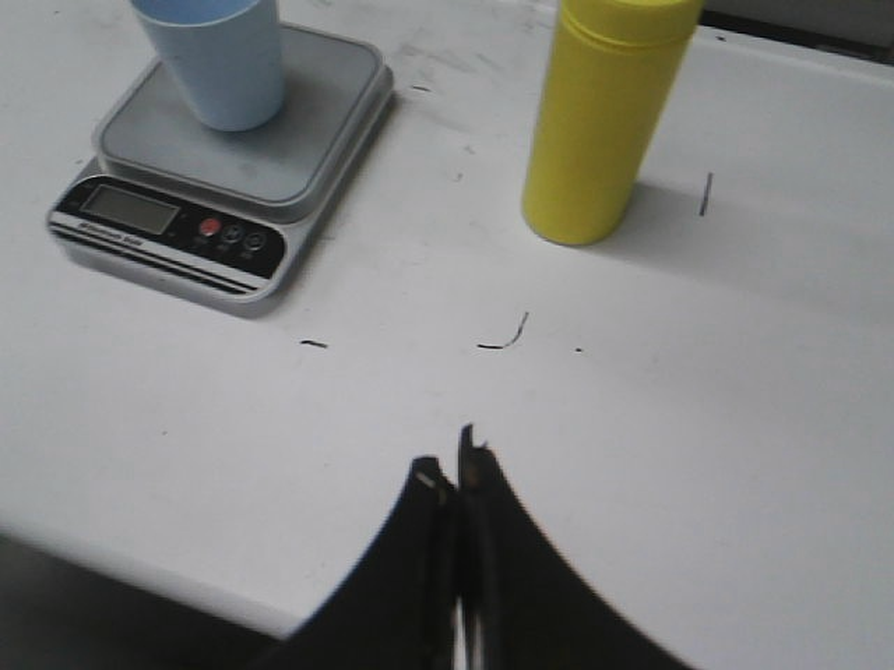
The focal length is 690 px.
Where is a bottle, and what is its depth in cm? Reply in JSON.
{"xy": [619, 49], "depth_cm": 29.1}
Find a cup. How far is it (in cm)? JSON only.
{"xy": [218, 48], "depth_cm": 34.9}
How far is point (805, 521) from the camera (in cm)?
33.8
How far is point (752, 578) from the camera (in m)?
0.323
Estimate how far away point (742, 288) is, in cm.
40.9
